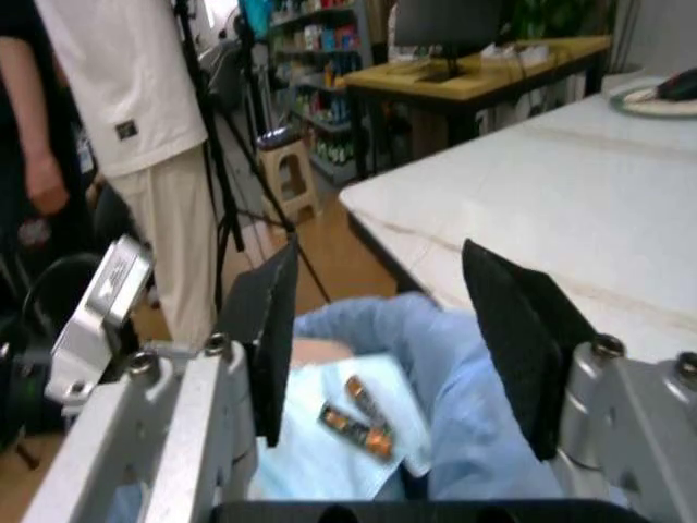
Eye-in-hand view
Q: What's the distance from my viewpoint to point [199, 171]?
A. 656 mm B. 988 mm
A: B
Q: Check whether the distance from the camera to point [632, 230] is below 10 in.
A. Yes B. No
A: B
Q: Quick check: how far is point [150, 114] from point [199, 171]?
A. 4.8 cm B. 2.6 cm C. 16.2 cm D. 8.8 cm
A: C
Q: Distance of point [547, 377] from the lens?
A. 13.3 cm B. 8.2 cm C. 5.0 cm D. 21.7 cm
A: B
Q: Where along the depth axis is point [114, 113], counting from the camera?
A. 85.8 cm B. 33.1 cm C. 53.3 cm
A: A
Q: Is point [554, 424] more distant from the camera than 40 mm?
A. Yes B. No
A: A
